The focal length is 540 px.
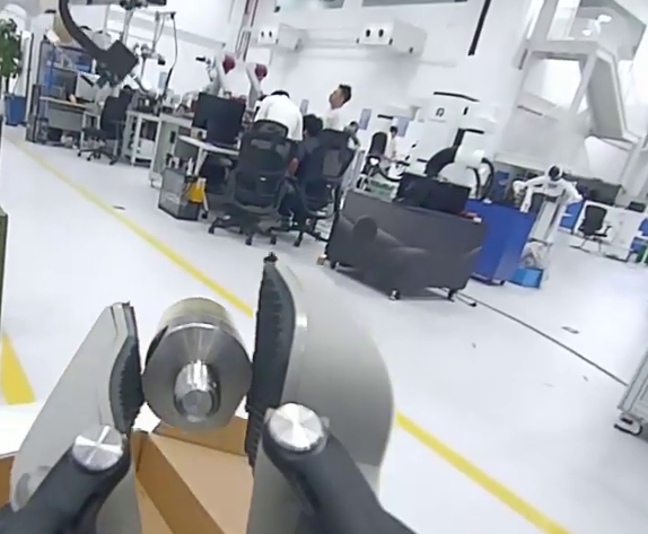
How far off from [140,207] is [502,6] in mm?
4000

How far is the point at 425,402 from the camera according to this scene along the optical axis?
2.307m

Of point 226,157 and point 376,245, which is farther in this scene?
point 226,157

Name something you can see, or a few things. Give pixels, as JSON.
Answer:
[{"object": "metal cylinder", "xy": [186, 379]}]

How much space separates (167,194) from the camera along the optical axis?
4558 mm

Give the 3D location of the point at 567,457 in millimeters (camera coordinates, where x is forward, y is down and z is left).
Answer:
(2154, 725, -912)

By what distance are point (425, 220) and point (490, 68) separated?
287.2 cm

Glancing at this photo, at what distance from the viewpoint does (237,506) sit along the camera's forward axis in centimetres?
55.9

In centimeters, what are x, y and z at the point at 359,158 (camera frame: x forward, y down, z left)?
(464.6, -89.2, -26.1)

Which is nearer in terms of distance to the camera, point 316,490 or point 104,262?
point 316,490

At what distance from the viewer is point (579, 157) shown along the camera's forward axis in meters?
5.703

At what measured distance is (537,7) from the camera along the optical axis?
5.522 metres

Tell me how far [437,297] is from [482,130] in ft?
3.650

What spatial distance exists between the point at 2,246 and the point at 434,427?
1.697 m

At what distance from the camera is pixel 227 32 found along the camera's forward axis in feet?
20.526

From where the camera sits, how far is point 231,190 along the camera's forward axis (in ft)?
13.861

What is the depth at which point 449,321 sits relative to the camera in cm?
345.1

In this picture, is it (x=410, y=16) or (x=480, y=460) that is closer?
(x=480, y=460)
